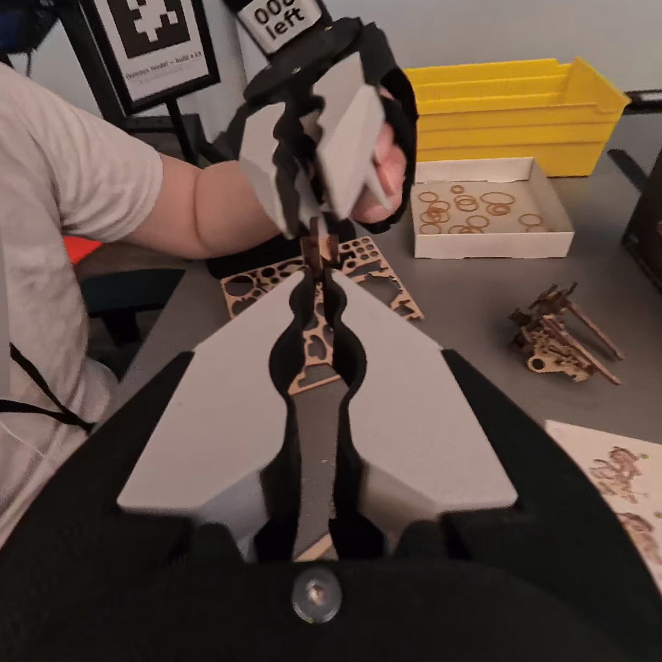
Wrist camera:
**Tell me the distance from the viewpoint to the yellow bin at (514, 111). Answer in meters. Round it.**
0.52 m

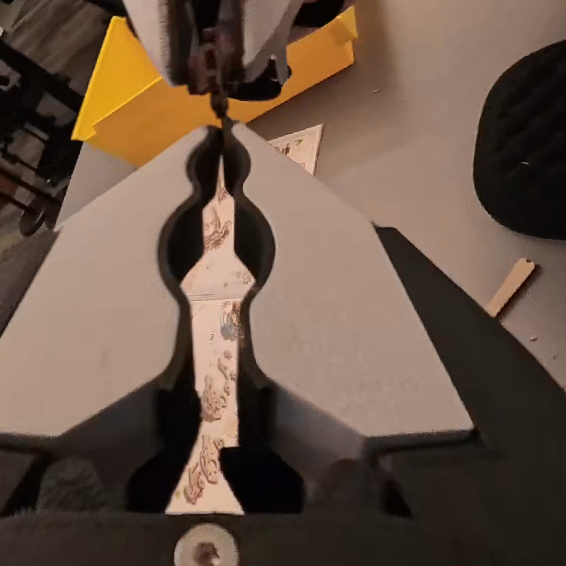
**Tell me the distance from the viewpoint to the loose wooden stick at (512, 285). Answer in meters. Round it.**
0.31 m

